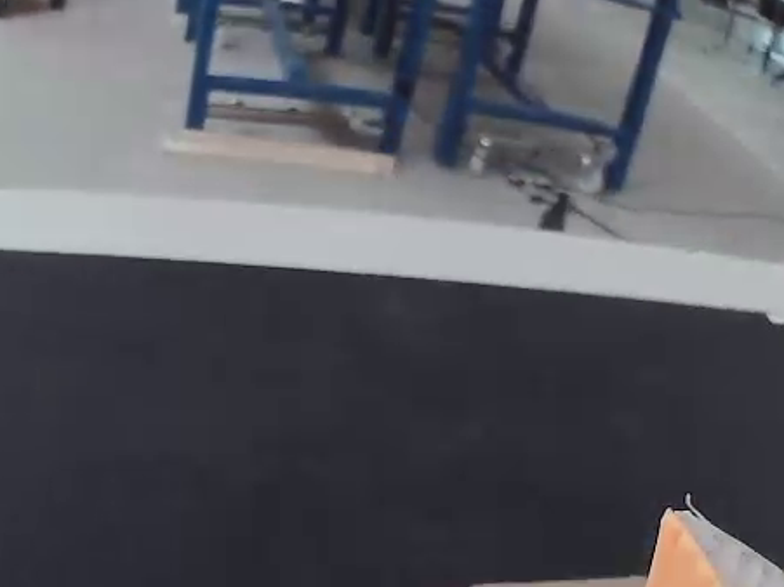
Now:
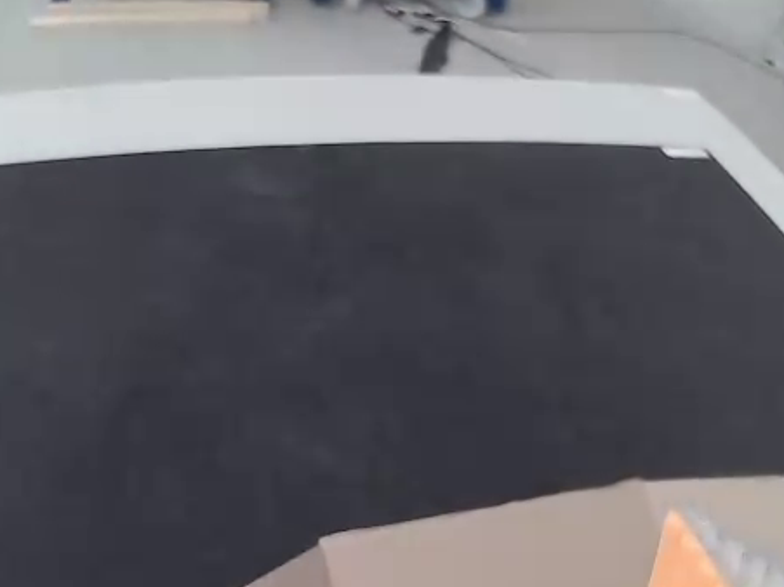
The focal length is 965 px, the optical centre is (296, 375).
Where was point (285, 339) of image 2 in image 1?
[422, 447]
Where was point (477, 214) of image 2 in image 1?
[599, 359]
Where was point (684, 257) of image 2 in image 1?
[780, 413]
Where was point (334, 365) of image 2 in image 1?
[465, 474]
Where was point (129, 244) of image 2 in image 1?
[282, 346]
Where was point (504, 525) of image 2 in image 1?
out of view
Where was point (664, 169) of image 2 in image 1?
[768, 334]
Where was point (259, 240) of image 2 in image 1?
[402, 359]
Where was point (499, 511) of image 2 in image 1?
[623, 581]
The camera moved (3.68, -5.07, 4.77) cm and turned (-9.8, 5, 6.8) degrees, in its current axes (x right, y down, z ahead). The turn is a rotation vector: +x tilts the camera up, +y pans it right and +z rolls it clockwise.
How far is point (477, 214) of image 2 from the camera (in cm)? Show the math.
In image 1: (599, 359)
Lens distortion: too large to triangulate
Depth ~ 81.2 cm
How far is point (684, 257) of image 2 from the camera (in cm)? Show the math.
In image 1: (780, 413)
Lens distortion: too large to triangulate
Depth ~ 80.8 cm
